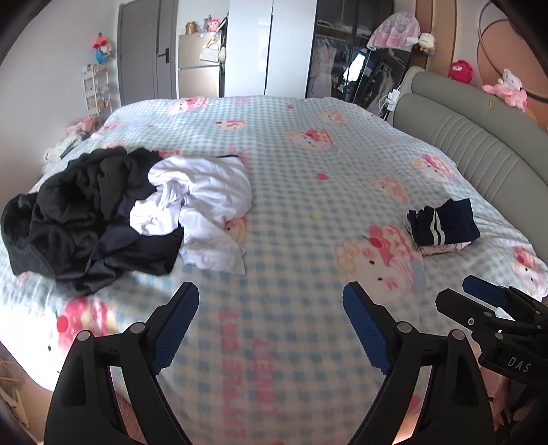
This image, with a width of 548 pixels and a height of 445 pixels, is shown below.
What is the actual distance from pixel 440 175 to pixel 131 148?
1.162m

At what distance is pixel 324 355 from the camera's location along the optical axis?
237 millimetres

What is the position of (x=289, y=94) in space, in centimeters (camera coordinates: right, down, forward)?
(19.7, -127.8, 173.0)

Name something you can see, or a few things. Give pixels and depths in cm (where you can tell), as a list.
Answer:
- crumpled white garment [202, 202]: 39.0 cm
- padded grey-green headboard [480, 144]
- grey door [144, 51]
- white wardrobe [271, 45]

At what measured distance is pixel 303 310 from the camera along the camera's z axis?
0.933ft

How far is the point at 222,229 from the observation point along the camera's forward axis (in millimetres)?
376

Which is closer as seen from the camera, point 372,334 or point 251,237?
point 372,334

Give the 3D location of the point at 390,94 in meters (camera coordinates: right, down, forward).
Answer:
(0.862, -0.941, 1.089)

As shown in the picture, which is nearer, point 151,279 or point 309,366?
point 309,366

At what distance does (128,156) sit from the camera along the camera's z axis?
1.101 feet

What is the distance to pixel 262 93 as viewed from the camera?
1.724 meters

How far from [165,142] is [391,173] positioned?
32.42 inches

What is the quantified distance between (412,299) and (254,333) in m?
0.271

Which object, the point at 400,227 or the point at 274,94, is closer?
the point at 400,227

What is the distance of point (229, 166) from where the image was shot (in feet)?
1.689

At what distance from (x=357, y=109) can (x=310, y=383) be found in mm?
1246

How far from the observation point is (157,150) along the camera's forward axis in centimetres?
63.0

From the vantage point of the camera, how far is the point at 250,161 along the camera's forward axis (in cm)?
60.5
